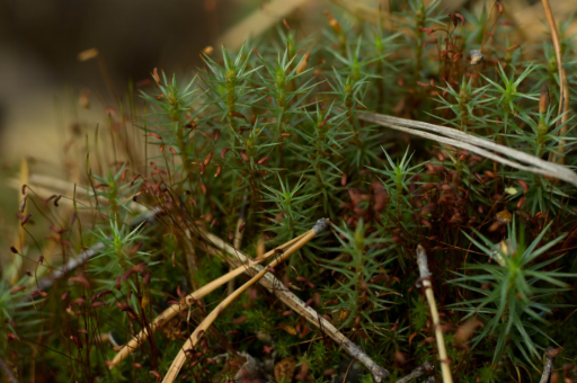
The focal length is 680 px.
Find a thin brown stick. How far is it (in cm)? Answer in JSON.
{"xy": [188, 302], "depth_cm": 11.2}
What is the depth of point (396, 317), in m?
0.11
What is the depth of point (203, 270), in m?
0.12
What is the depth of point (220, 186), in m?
0.13
